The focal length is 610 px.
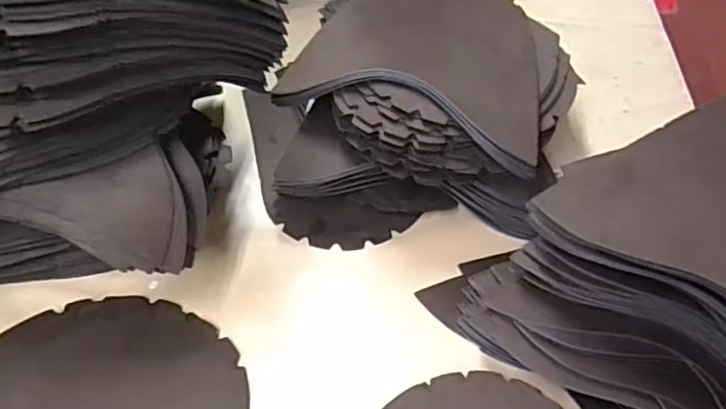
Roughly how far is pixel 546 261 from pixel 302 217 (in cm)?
22.4

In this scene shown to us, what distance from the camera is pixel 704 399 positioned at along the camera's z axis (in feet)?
1.40

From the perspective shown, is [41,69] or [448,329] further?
[448,329]

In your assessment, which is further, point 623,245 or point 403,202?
point 403,202

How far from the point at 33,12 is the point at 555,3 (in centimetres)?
68.5

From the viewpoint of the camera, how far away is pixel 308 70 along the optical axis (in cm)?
54.0

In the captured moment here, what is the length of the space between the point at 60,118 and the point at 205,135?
171 mm

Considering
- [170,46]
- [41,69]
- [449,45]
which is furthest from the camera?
[449,45]

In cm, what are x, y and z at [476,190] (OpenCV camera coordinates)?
(10.2, -1.3, 55.3)

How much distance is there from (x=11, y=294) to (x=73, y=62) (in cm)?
22.9

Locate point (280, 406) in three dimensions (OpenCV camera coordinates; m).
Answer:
(-0.063, 0.154, 0.469)

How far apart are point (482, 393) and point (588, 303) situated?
103 millimetres

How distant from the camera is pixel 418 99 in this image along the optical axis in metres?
0.50

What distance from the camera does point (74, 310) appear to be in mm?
485

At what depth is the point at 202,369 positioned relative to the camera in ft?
1.54

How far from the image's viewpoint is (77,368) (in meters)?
0.45

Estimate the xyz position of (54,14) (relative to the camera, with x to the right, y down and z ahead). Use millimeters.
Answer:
(-187, -115, 360)

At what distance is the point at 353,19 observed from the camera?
1.867ft

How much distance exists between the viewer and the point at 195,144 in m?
0.53

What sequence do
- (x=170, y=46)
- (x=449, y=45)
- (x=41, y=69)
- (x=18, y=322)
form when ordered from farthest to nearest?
(x=449, y=45) → (x=18, y=322) → (x=170, y=46) → (x=41, y=69)

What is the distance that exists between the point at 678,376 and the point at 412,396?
184 millimetres

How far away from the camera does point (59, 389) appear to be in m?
0.44

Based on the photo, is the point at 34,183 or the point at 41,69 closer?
the point at 41,69
